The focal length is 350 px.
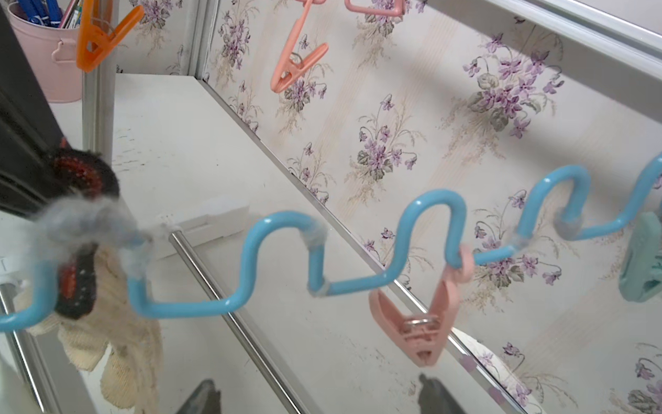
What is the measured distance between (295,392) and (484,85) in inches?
16.86

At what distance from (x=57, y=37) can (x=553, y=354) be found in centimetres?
82.8

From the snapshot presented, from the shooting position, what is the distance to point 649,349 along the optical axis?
1.409 ft

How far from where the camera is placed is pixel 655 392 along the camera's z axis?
1.417ft

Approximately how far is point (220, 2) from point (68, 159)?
2.603ft

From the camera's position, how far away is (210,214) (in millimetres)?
450

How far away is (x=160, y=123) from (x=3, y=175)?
57.0 centimetres

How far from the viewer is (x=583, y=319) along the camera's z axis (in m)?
0.468

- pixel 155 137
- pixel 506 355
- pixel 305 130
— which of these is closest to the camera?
pixel 506 355

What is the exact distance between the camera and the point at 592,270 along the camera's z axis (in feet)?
1.487

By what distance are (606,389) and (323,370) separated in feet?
1.173

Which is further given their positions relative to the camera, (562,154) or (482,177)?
(482,177)

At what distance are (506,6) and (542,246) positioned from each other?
0.284 meters

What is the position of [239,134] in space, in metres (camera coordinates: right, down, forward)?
(-0.187, -0.139, 0.707)

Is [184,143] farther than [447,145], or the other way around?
[184,143]

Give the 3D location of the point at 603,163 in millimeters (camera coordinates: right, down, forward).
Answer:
(317, -48, 428)

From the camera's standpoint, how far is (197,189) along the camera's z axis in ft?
1.767

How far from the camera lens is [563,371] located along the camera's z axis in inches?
19.30

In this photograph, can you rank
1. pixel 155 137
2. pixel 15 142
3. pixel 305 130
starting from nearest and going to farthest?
pixel 15 142 < pixel 155 137 < pixel 305 130

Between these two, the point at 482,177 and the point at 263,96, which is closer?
the point at 482,177

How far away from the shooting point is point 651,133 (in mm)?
397

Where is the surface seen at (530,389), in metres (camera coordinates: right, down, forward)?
(0.280, 0.239, 0.520)

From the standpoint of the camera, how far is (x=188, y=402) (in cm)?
8.4
